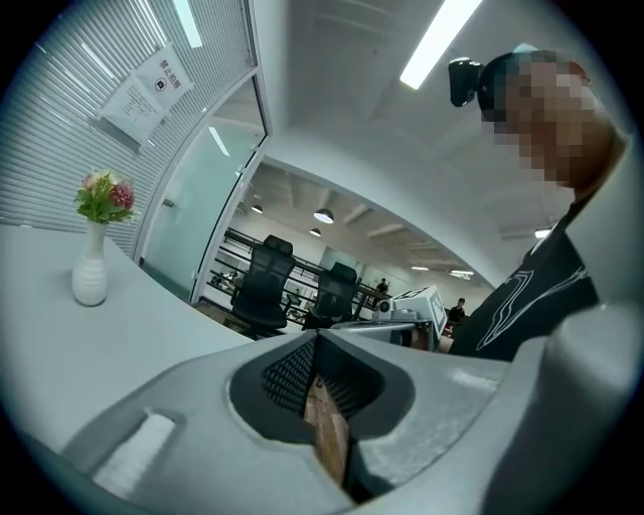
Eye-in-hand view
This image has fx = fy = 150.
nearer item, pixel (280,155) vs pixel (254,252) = pixel (254,252)
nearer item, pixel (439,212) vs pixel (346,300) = pixel (346,300)
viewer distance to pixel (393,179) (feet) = 6.9
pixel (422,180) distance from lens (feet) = 7.2
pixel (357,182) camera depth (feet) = 6.6
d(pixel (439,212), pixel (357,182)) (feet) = 5.2
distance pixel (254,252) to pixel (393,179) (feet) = 7.5
